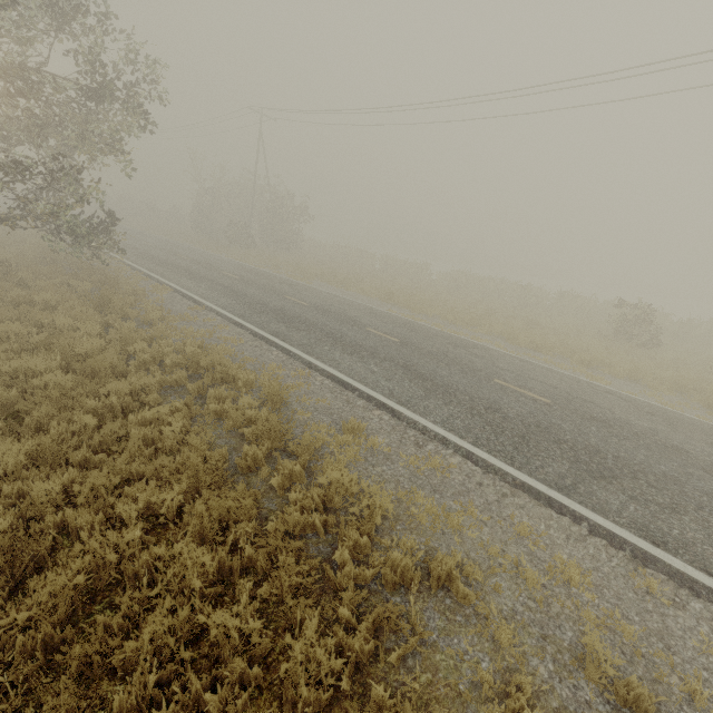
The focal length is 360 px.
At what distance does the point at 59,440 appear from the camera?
5172 millimetres

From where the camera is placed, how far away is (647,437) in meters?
8.03

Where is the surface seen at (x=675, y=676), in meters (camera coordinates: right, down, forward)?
(3.25, 3.26, 3.63)

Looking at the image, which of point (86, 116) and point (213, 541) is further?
point (86, 116)

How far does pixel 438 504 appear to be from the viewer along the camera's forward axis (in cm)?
548

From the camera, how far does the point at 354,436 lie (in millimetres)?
6883

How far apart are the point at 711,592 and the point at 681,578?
0.29 meters

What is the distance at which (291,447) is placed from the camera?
18.8 feet

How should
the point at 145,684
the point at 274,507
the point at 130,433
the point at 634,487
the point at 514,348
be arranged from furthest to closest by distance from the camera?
1. the point at 514,348
2. the point at 634,487
3. the point at 130,433
4. the point at 274,507
5. the point at 145,684

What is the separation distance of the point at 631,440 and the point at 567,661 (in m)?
5.78

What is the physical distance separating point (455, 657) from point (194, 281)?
17.1m

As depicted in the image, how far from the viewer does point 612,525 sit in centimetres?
536

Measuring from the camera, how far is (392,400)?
819 cm

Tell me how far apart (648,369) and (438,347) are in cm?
880

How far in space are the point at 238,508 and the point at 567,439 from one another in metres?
6.58

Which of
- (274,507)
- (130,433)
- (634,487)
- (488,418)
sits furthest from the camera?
(488,418)

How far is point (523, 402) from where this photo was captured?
8852 mm

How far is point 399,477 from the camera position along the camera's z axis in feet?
19.5

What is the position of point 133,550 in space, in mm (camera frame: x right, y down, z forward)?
(-2499, 2175, 3988)

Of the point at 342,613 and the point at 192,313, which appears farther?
the point at 192,313

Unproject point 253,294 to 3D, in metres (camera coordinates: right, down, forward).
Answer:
(-4.54, -2.72, 15.71)

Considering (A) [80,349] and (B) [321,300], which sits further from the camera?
(B) [321,300]
